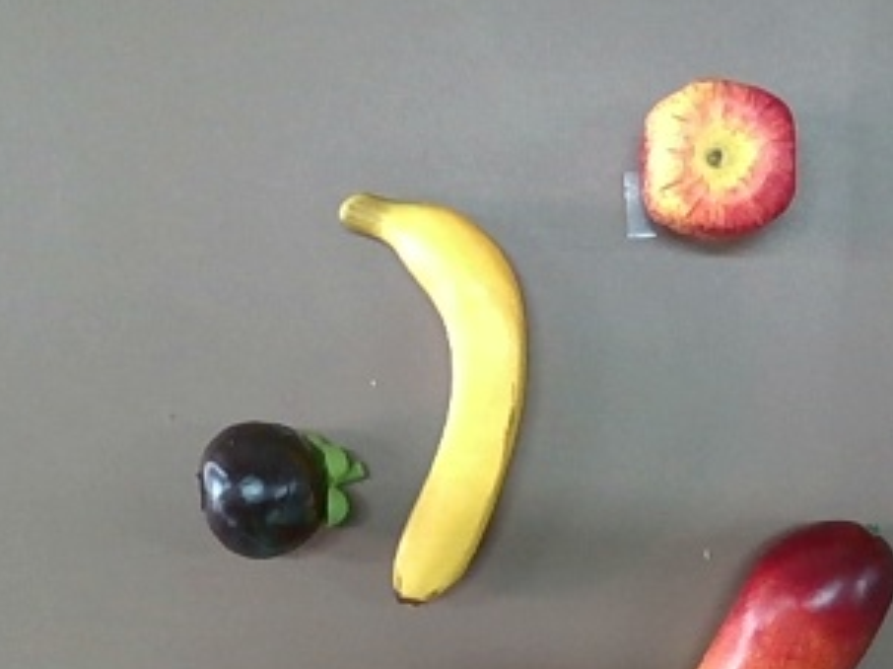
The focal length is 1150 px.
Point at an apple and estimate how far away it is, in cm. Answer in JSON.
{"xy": [720, 137], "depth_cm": 47.1}
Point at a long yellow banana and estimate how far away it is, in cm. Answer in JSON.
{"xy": [450, 256], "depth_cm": 51.2}
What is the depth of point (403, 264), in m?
0.541
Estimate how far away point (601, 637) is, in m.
0.564
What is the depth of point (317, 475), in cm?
52.1
